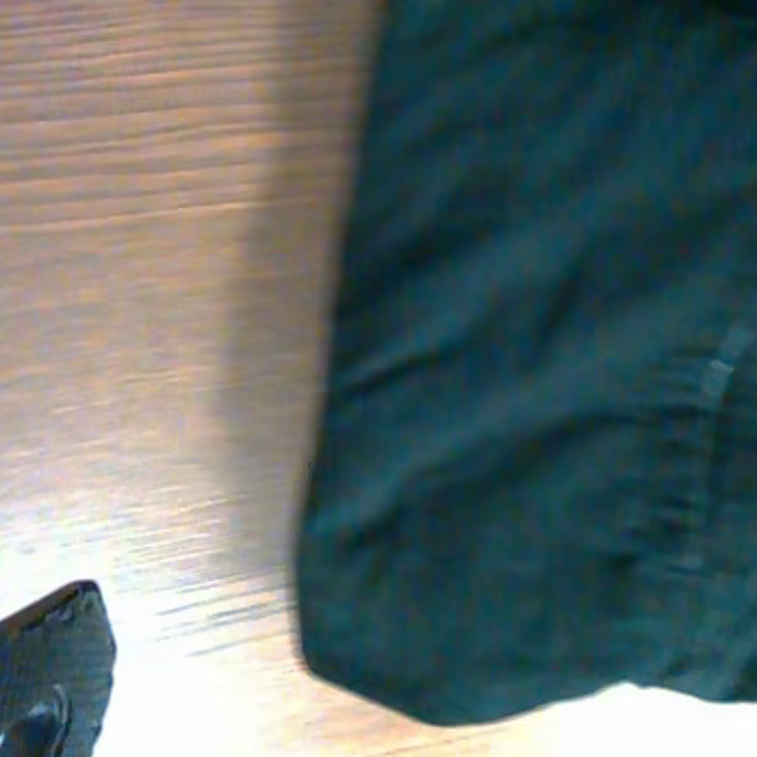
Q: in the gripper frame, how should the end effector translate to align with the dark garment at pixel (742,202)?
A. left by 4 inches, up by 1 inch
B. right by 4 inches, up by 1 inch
B
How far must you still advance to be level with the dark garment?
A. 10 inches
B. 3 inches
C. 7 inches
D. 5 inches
C
